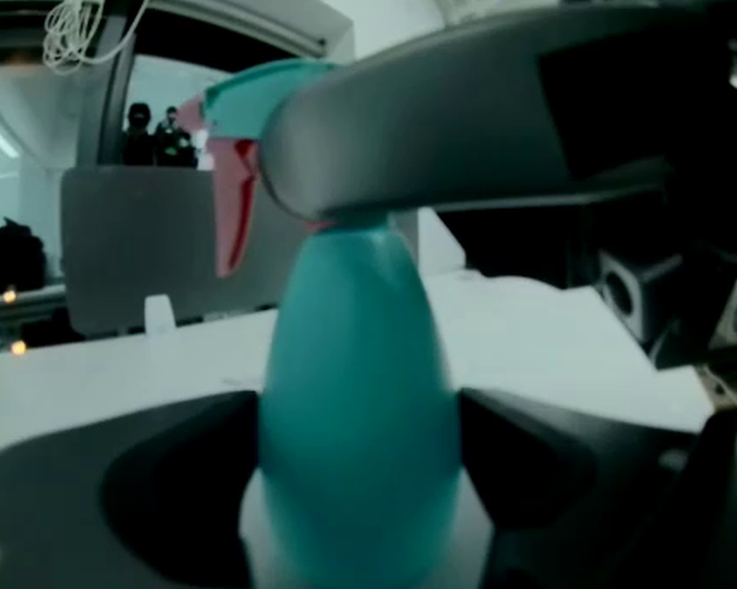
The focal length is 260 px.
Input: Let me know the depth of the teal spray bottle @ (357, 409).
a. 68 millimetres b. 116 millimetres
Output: a.
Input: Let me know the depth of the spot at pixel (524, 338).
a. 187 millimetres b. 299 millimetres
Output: b.
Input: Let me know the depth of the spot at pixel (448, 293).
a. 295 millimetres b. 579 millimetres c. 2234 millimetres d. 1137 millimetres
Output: b.
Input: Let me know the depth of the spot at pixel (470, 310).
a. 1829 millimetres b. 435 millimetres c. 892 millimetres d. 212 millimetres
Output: b.
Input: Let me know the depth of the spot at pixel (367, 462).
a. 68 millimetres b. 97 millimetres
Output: a.
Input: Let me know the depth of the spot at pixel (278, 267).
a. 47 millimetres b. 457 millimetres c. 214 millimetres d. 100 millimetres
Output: b.
